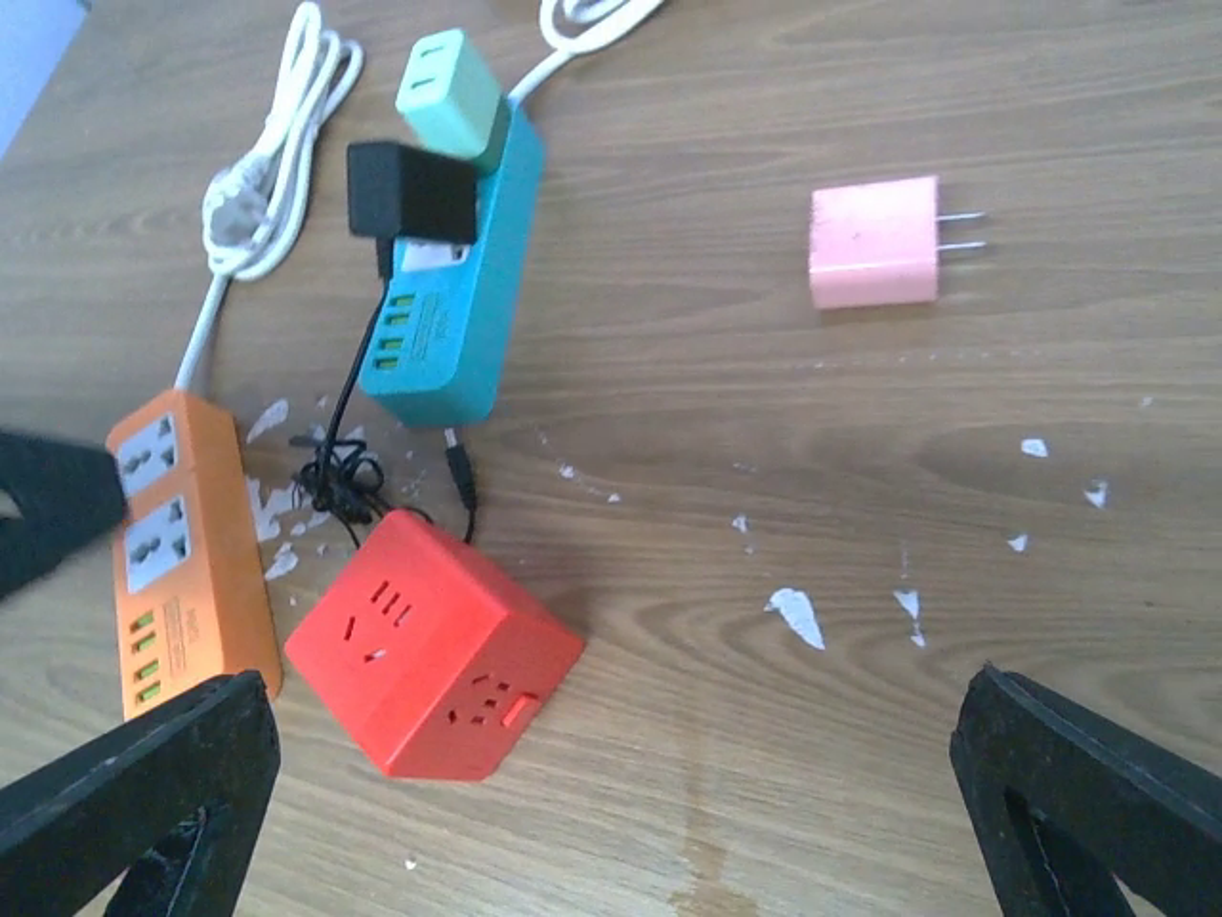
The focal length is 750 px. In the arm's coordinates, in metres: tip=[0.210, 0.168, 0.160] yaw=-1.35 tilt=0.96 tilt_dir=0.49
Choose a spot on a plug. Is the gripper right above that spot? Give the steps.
Plug: at (875, 247)
Going straight down, the gripper lands at: (801, 776)
Gap right in the image: about 0.048 m
Gap up in the image: about 0.163 m
Image right, in the arm's axes = (cos(yaw), sin(yaw)) = (cos(-1.35), sin(-1.35)) = (0.219, -0.976)
Image up, in the arm's axes = (-sin(yaw), cos(yaw)) = (0.976, 0.219)
Move = gap right * image right + gap up * image up = 0.048 * (0.219, -0.976) + 0.163 * (0.976, 0.219) = (0.170, -0.011) m
Target = tip + move = (0.210, 0.168) + (0.170, -0.011) = (0.380, 0.157) m
Distance to move = sqrt(0.170^2 + (-0.011)^2) = 0.170 m
Lined up (within 0.02 m)? 0.170 >= 0.02, so no
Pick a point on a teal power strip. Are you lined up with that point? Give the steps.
Teal power strip: at (434, 362)
Going straight down, the gripper lands at: (801, 776)
Gap right in the image: about -0.123 m
Gap up in the image: about 0.156 m
Image right, in the arm's axes = (cos(yaw), sin(yaw)) = (cos(-1.35), sin(-1.35)) = (0.219, -0.976)
Image up, in the arm's axes = (-sin(yaw), cos(yaw)) = (0.976, 0.219)
Move = gap right * image right + gap up * image up = -0.123 * (0.219, -0.976) + 0.156 * (0.976, 0.219) = (0.125, 0.154) m
Target = tip + move = (0.210, 0.168) + (0.125, 0.154) = (0.335, 0.322) m
Distance to move = sqrt(0.125^2 + 0.154^2) = 0.198 m
Lined up (within 0.02 m)? 0.198 >= 0.02, so no
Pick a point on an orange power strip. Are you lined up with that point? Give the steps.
Orange power strip: at (193, 606)
Going straight down, the gripper lands at: (801, 776)
Gap right in the image: about -0.225 m
Gap up in the image: about 0.066 m
Image right, in the arm's axes = (cos(yaw), sin(yaw)) = (cos(-1.35), sin(-1.35)) = (0.219, -0.976)
Image up, in the arm's axes = (-sin(yaw), cos(yaw)) = (0.976, 0.219)
Move = gap right * image right + gap up * image up = -0.225 * (0.219, -0.976) + 0.066 * (0.976, 0.219) = (0.015, 0.234) m
Target = tip + move = (0.210, 0.168) + (0.015, 0.234) = (0.225, 0.402) m
Distance to move = sqrt(0.015^2 + 0.234^2) = 0.234 m
Lined up (within 0.02 m)? 0.234 >= 0.02, so no
